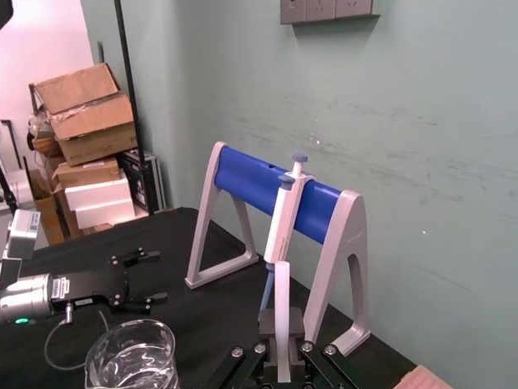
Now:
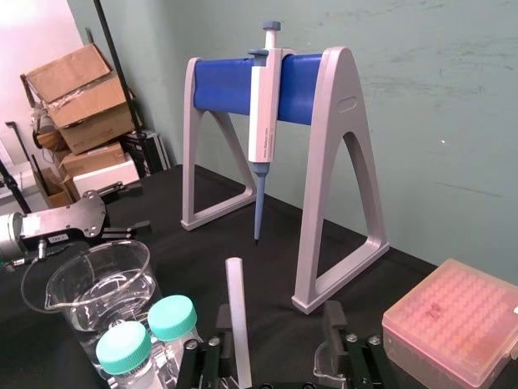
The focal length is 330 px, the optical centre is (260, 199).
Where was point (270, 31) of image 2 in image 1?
[298, 162]
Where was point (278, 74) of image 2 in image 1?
[299, 196]
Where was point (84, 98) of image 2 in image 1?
[89, 113]
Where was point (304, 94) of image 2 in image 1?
[319, 217]
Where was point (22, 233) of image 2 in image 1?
[53, 295]
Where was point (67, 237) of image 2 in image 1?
[91, 301]
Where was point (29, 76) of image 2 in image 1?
[38, 86]
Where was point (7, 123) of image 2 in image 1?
[2, 121]
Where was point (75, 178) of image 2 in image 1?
[67, 190]
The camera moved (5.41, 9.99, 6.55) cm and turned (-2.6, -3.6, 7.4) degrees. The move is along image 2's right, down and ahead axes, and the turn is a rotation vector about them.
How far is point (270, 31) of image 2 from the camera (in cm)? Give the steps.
Same point in image 1: (298, 162)
Lens distortion: small
Corrected for the turn = (298, 162) rotated by (2.6, 3.6, -7.4) degrees = (313, 140)
Disparity in y = 140 - 31 = 109 px
Pixels from centre = 140 - 199 = -59 px
Depth = (focal length × move down - pixels from centre × move ahead) / disparity = (330 × 9.99 - (-59) × 6.55) / 109 = (3296.7 - (-386.45)) / 109 = 3683.15 / 109 = 33.8 cm
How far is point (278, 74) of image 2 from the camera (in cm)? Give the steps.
Same point in image 1: (299, 196)
Lens distortion: small
Corrected for the turn = (299, 196) rotated by (2.6, 3.6, -7.4) degrees = (319, 175)
Disparity in y = 175 - 74 = 101 px
Pixels from centre = 175 - 199 = -24 px
Depth = (focal length × move down - pixels from centre × move ahead) / disparity = (330 × 9.99 - (-24) × 6.55) / 101 = (3296.7 - (-157.2)) / 101 = 3453.9 / 101 = 34.2 cm
